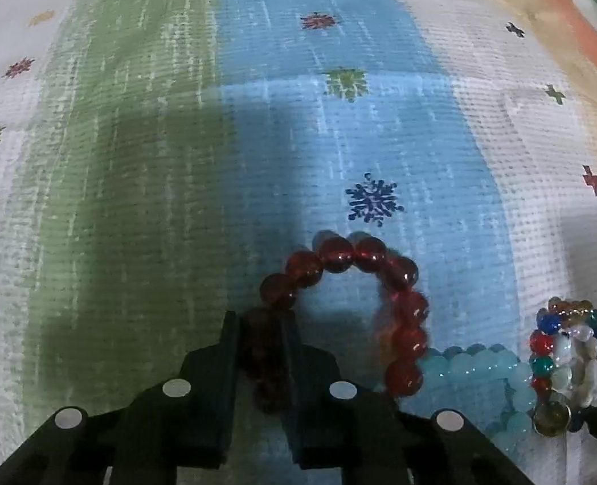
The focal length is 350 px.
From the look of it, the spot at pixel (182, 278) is 12.0 cm from the camera.
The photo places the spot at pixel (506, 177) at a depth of 14.4 cm.
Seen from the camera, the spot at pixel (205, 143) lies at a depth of 13.9 cm.
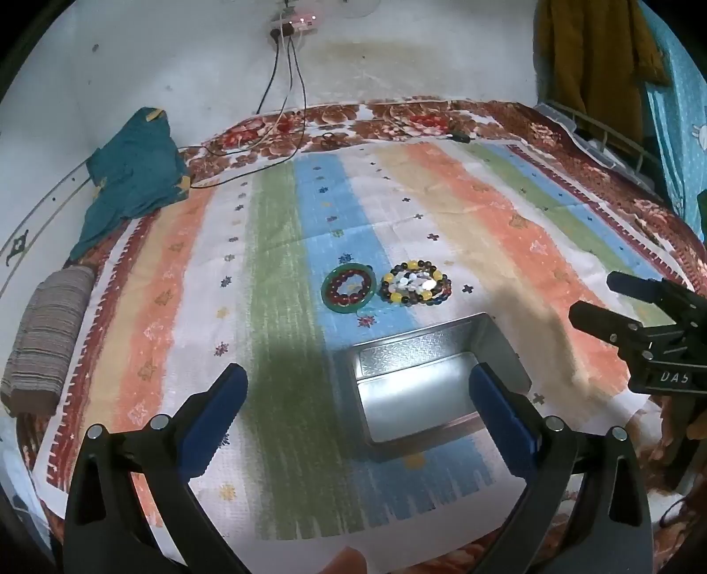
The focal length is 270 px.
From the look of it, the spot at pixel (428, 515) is 16.7 cm from the camera.
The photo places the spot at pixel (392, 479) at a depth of 19.7 cm.
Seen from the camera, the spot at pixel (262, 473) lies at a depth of 20.4 cm.
